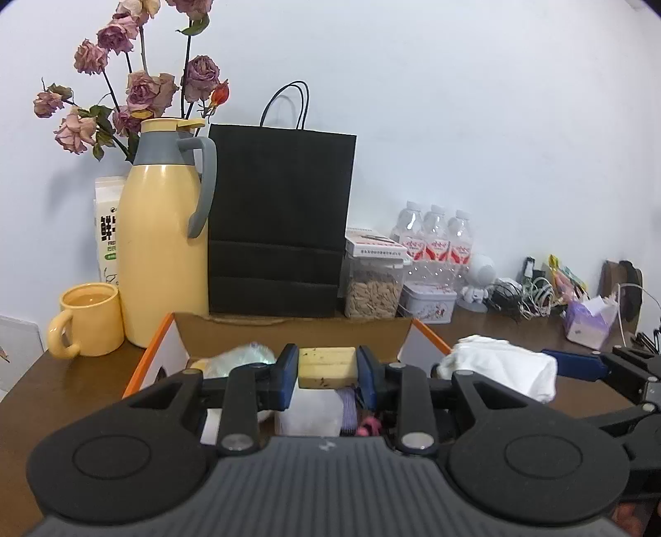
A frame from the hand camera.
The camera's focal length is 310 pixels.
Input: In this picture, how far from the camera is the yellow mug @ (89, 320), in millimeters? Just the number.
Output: 315
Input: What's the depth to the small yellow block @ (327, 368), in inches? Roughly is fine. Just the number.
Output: 5
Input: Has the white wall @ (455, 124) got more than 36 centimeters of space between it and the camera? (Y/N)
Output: Y.
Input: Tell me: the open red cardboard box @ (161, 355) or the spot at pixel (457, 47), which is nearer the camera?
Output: open red cardboard box @ (161, 355)
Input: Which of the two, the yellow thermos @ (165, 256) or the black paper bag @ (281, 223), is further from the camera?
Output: black paper bag
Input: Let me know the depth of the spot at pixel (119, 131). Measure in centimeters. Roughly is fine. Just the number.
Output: 40
